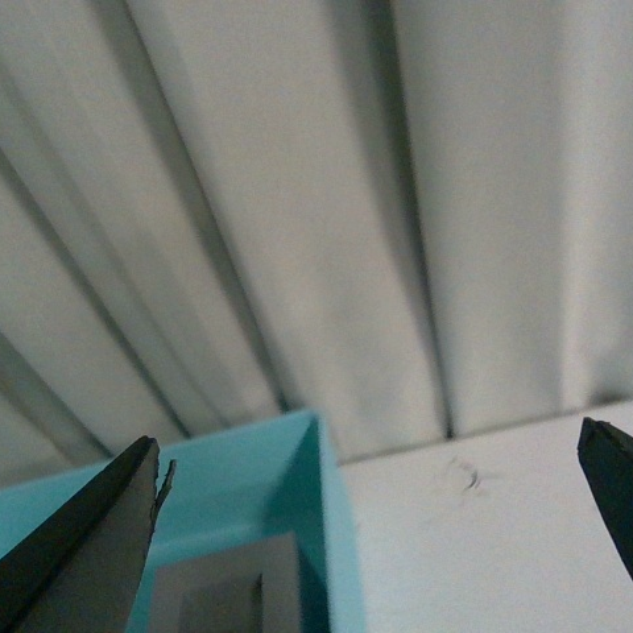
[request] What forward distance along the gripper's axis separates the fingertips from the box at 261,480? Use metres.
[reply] 0.204 metres
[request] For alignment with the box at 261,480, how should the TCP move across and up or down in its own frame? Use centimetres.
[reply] Left: 4.1 centimetres; down: 22.8 centimetres
